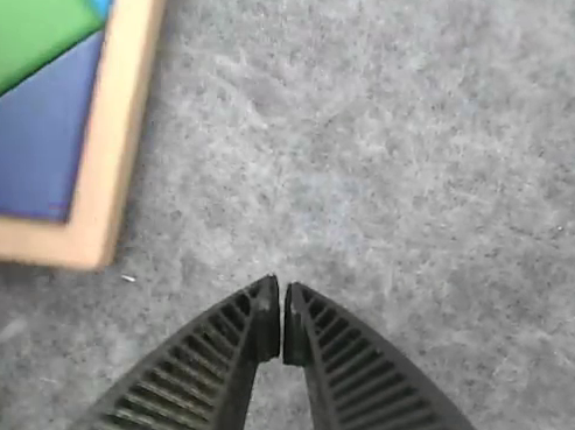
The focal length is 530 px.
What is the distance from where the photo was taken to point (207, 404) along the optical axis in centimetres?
8.9

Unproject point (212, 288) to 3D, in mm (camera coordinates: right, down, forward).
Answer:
(-20, 19, 141)

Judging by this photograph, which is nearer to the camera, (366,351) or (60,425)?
(366,351)

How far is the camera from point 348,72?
0.473 feet

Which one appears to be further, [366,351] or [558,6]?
[558,6]

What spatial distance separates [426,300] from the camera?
0.456 feet

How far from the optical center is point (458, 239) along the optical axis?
5.53 inches

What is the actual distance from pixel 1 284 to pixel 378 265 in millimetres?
98

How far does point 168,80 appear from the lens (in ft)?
0.476

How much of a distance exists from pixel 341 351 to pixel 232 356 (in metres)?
0.021

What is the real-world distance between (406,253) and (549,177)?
0.045 m

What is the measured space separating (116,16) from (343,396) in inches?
4.29

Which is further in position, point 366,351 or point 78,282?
point 78,282

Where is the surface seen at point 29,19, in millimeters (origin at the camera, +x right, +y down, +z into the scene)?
(-65, -49, 135)

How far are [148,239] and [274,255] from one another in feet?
0.110

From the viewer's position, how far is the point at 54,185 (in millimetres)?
135

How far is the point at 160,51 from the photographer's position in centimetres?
14.6

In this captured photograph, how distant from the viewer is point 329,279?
0.459 feet

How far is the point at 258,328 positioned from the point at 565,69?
4.31 inches

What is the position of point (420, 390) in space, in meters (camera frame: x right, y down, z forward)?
(0.023, 0.030, 0.090)

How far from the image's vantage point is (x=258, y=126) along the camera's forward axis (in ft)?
0.471
